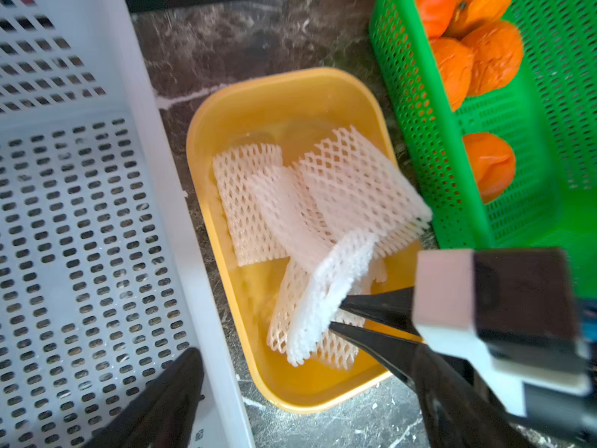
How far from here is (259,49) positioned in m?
0.262

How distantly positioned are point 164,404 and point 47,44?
0.226 metres

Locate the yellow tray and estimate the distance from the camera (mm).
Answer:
(275,98), 216 mm

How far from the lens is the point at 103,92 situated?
0.694ft

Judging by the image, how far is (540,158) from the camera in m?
0.317

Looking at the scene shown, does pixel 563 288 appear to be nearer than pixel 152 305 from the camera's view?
Yes

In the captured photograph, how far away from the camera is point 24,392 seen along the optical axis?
0.213 m

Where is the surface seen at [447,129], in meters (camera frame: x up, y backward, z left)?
(0.070, -0.192, -0.117)

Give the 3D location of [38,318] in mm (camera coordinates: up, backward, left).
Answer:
(-74, -217, 216)

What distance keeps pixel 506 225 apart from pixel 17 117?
19.93 inches

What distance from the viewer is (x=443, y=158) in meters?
0.219

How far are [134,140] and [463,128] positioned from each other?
1.180ft

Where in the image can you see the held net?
(325, 295)

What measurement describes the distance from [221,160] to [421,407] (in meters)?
0.209

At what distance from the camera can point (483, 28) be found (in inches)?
9.70

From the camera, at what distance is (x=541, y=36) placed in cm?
29.0

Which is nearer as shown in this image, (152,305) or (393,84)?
(152,305)

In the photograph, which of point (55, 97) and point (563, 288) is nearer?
point (563, 288)

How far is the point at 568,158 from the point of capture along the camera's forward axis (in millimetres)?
301
